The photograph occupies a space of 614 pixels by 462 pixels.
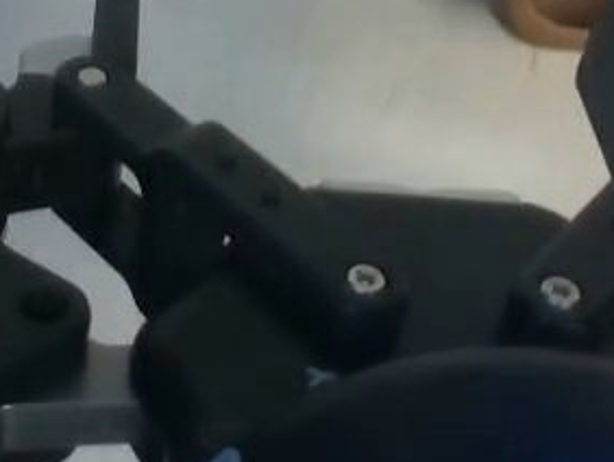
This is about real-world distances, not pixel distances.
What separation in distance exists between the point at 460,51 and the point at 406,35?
0.050ft

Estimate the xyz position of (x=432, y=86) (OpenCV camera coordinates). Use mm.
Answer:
(33, -39, 356)

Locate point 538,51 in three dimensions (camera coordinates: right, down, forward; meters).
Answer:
(0.060, -0.047, 0.352)

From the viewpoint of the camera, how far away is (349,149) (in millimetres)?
366

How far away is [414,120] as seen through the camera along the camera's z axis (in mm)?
362

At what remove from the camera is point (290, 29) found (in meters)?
0.341

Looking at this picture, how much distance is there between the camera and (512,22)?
31.6 cm

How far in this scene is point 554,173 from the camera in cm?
37.7

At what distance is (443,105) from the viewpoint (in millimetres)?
360

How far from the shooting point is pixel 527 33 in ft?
1.042

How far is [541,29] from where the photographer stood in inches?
12.49

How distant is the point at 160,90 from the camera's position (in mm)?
349

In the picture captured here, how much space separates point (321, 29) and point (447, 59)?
0.035 meters

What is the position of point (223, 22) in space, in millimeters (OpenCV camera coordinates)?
(-21, -54, 339)
